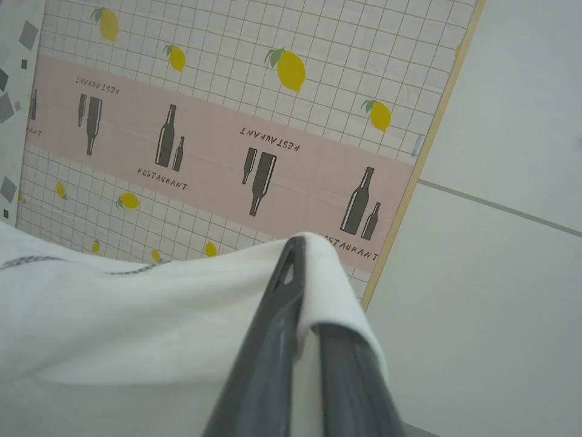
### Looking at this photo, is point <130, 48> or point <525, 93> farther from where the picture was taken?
The more distant is point <130, 48>.

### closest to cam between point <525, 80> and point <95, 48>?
It's point <525, 80>.

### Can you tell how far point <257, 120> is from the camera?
It's about 80.9 centimetres away.

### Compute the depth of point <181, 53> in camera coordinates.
I'd say 83.1 centimetres.

